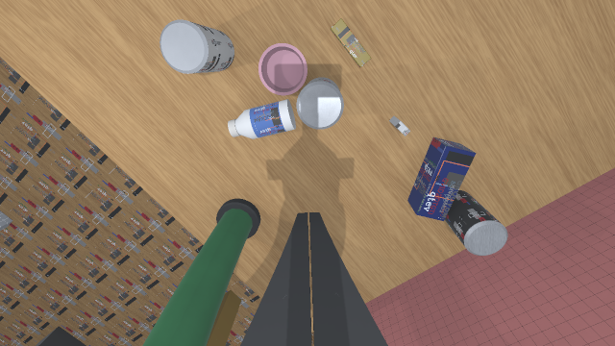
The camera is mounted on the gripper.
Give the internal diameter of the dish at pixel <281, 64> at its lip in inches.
3in.
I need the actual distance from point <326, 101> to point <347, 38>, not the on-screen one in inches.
5in.
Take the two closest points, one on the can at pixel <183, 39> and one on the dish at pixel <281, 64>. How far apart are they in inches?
2in.
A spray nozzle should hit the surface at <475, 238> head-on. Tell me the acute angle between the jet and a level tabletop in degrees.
89°.
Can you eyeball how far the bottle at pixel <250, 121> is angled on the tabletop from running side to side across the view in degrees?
14°.
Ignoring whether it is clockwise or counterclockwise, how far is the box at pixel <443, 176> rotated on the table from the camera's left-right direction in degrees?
77°.
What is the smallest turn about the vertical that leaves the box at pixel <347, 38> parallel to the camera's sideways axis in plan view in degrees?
48°.
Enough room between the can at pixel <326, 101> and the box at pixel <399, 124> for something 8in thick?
Nope.
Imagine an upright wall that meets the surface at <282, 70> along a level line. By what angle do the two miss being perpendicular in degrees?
0°.
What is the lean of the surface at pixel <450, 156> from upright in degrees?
90°.
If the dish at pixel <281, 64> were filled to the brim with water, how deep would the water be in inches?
1in.
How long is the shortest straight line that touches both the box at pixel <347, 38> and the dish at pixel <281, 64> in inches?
2in.
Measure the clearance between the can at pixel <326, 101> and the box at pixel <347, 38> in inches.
2in.
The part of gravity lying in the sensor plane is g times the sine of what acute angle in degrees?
22°.
